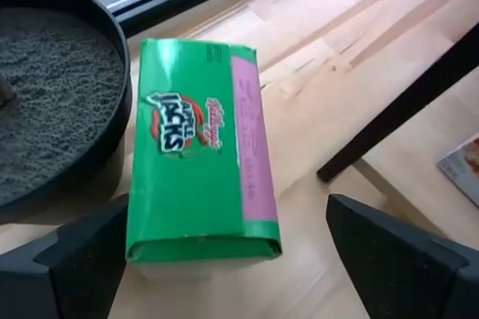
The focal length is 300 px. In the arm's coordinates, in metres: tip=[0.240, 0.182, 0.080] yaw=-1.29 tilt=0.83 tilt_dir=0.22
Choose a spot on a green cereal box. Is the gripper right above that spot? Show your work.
Green cereal box: at (201, 214)
Spot straight below the gripper: (236, 208)
Gap right in the picture ≈ -0.014 m
Gap up in the picture ≈ -0.012 m
Picture right, in the arm's axes = (cos(yaw), sin(yaw)) = (cos(-1.29), sin(-1.29)) = (0.277, -0.961)
Picture up, in the arm's axes = (-sin(yaw), cos(yaw)) = (0.961, 0.277)
Move = gap right × picture right + gap up × picture up = -0.014 × (0.277, -0.961) + (-0.012) × (0.961, 0.277) = (-0.015, 0.010) m
Goal = tip + move = (0.240, 0.182) + (-0.015, 0.010) = (0.225, 0.192) m
Length of the move = √((-0.015)² + 0.010²) = 0.018 m
Lined up (within 0.02 m)? 0.018 < 0.02, so yes
